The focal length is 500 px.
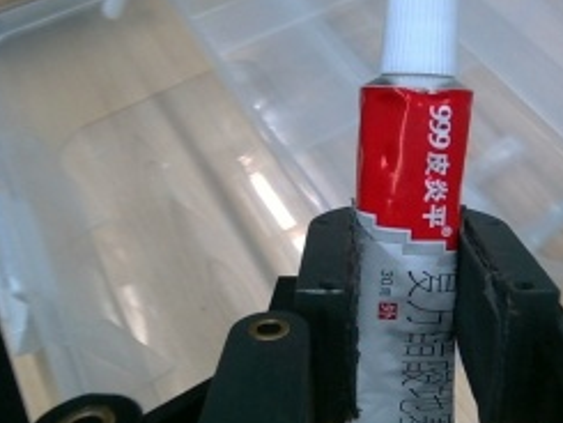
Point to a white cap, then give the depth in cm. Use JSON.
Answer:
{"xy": [421, 24], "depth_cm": 9.1}

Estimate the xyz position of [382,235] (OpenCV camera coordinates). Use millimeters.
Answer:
(19, 5, 93)

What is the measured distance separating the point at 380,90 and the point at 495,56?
36.8 cm

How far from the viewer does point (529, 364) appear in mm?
71

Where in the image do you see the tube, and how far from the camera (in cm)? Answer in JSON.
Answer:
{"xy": [410, 242], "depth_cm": 9.1}

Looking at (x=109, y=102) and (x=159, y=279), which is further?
(x=109, y=102)

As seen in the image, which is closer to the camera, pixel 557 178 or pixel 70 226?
pixel 557 178

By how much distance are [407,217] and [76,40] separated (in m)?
0.462

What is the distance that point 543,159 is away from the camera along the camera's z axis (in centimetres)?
34.5

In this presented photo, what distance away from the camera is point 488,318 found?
7.6 centimetres

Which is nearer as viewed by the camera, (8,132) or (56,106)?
(8,132)

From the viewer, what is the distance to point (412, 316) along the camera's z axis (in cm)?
9.3

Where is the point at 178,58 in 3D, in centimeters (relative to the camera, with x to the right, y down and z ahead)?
(-8.6, -13.1, 45.0)

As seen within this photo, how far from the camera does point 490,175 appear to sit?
13.53 inches

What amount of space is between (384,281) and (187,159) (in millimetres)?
315

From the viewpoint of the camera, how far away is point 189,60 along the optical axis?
44.6 centimetres

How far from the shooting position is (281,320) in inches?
2.92

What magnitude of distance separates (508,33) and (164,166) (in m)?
0.310

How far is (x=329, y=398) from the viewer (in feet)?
0.263
